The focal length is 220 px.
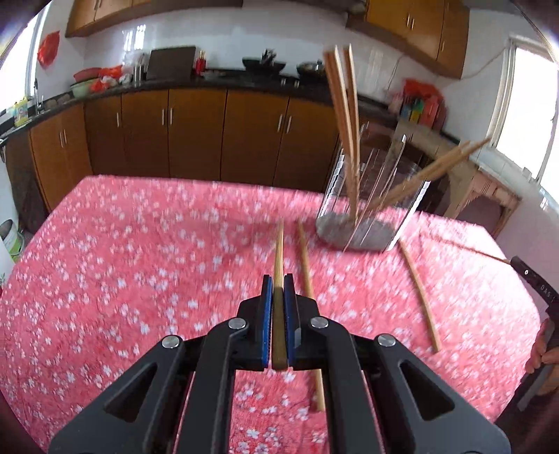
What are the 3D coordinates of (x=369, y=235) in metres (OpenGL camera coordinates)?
(0.143, -0.014, -0.319)

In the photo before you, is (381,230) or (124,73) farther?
(124,73)

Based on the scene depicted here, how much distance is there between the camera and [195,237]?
267 mm

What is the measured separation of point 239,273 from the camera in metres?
0.238

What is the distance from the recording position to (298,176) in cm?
149.6

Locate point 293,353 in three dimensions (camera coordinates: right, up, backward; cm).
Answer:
(0.5, -4.3, -6.5)

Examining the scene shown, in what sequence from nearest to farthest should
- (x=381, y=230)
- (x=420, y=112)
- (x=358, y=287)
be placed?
(x=358, y=287) → (x=381, y=230) → (x=420, y=112)

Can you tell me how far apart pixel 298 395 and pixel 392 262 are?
24.2cm

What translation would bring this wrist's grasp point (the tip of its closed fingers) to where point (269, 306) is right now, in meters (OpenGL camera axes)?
(-0.004, 0.000, 0.041)

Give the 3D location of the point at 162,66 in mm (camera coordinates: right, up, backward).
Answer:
(-942, 1301, -1196)

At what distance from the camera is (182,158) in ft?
4.269

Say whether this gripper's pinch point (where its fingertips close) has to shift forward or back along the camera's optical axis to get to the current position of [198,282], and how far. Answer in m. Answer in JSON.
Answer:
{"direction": "forward", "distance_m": 0.087}

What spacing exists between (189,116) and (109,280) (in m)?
1.250

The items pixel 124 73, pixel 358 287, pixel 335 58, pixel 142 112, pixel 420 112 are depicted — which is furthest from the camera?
pixel 420 112

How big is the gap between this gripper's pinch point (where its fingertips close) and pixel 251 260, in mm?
131

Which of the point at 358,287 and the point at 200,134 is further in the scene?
the point at 200,134

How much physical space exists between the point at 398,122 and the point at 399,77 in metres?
0.807

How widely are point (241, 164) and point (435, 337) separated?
4.568 ft

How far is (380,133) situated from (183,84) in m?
1.243

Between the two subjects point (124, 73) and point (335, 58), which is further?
point (124, 73)

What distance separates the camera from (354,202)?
0.281 meters

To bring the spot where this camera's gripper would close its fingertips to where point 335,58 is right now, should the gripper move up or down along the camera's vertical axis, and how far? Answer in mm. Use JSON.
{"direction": "up", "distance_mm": 182}

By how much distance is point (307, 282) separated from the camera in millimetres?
242

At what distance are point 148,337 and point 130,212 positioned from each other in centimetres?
20.3

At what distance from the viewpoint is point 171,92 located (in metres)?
0.996

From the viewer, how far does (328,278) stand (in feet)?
0.843

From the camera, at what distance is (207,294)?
209 millimetres
